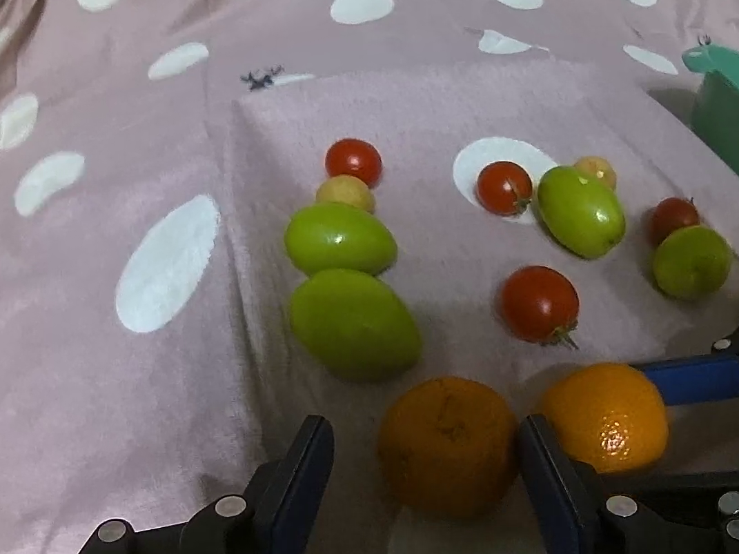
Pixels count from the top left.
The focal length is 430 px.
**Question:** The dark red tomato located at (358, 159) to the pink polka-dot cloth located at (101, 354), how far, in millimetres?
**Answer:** 155 mm

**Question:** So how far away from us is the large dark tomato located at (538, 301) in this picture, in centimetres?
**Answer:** 16 cm

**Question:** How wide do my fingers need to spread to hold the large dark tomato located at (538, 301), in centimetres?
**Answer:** 3 cm

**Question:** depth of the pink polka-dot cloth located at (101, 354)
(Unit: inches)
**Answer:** 6 in

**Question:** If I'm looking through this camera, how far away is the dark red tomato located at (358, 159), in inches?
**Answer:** 8 in

